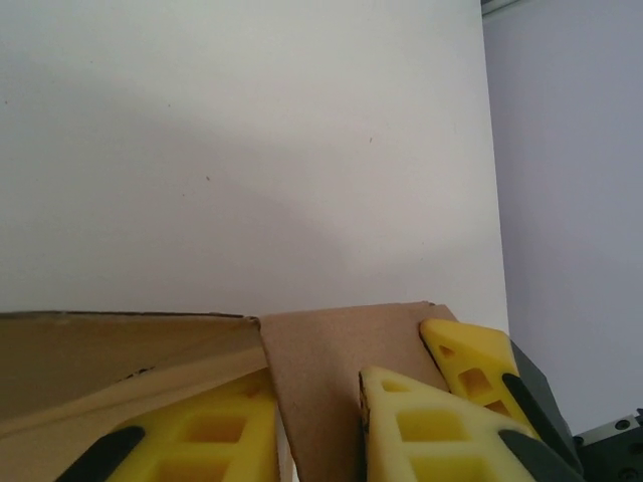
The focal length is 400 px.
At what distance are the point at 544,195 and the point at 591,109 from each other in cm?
13.4

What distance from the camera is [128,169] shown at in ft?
0.611

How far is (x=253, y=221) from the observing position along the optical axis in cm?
24.4

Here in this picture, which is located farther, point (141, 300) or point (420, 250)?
point (420, 250)

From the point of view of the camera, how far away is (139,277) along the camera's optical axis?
0.188 m

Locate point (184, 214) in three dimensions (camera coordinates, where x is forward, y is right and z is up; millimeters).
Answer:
(208, -71, 14)

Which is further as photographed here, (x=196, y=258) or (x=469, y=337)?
(x=196, y=258)

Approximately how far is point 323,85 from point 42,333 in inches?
9.51

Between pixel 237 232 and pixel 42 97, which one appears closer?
pixel 42 97

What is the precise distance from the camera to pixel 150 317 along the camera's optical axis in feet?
0.628

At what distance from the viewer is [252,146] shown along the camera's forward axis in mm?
246

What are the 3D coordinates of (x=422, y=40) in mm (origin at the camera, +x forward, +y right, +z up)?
(438, 117, 224)

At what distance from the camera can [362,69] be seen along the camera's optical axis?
0.343 metres

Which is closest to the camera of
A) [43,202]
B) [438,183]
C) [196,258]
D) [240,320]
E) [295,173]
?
[43,202]

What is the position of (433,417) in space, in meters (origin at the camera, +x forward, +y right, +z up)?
(0.069, 0.020, -0.031)

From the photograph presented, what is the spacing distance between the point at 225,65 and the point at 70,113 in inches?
3.76

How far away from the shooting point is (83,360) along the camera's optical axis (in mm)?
166

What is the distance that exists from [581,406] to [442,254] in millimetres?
396

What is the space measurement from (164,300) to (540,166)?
2.011 feet

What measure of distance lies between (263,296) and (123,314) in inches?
3.40

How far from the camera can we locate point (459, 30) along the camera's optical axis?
1.742 ft

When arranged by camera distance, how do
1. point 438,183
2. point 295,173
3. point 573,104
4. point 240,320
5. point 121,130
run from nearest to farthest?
1. point 121,130
2. point 240,320
3. point 295,173
4. point 438,183
5. point 573,104

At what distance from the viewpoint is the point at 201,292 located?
8.42 inches
